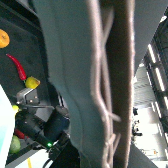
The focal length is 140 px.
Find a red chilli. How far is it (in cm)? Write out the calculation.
Location: (21, 71)
Endpoints: (11, 55), (25, 79)
Apparent size = √((25 − 11)² + (79 − 55)²) = 28 px
True size ≈ 13.9 cm
Distance = focal length × true size / apparent size = 140 × 13.9 / 28 = 69.5 cm
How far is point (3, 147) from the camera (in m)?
0.208
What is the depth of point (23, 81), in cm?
75.1
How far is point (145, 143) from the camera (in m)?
0.077
